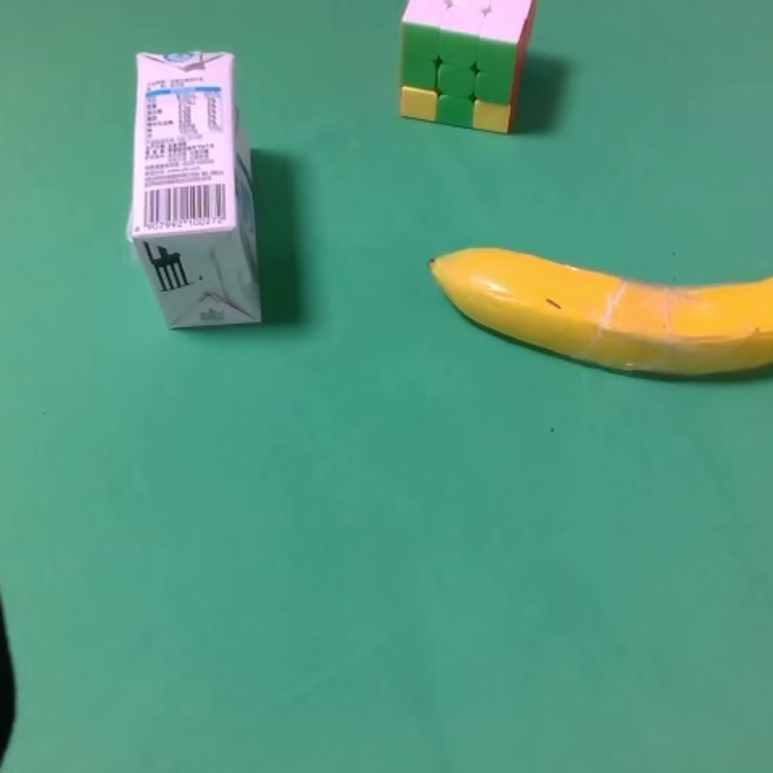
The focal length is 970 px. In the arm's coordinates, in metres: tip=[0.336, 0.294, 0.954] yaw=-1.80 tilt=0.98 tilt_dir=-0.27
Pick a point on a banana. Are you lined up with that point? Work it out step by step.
Banana: at (614, 322)
Going straight down, the gripper lands: below the image
Offset right in the image ≈ 0.104 m
Offset up in the image ≈ 0.195 m
Image right, in the arm's axes = (cos(yaw), sin(yaw)) = (cos(-1.80), sin(-1.80)) = (-0.227, -0.974)
Image up, in the arm's axes = (-sin(yaw), cos(yaw)) = (0.974, -0.227)
Move = offset right · image right + offset up · image up = 0.104 · (-0.227, -0.974) + 0.195 · (0.974, -0.227) = (0.166, -0.146) m
New position = tip + move = (0.336, 0.294) + (0.166, -0.146) = (0.502, 0.148) m
Distance to move = √(0.166² + (-0.146)²) = 0.221 m
Lined up (within 0.02 m)? 0.221 ≥ 0.02, so no
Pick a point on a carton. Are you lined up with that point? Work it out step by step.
Carton: at (192, 210)
Going straight down, the gripper lands: below the image
Offset right in the image ≈ -0.063 m
Offset up in the image ≈ 0.223 m
Image right, in the arm's axes = (cos(yaw), sin(yaw)) = (cos(-1.80), sin(-1.80)) = (-0.227, -0.974)
Image up, in the arm's axes = (-sin(yaw), cos(yaw)) = (0.974, -0.227)
Move = offset right · image right + offset up · image up = -0.063 · (-0.227, -0.974) + 0.223 · (0.974, -0.227) = (0.232, 0.011) m
New position = tip + move = (0.336, 0.294) + (0.232, 0.011) = (0.568, 0.305) m
Distance to move = √(0.232² + 0.011²) = 0.232 m
Lined up (within 0.02 m)? 0.232 ≥ 0.02, so no
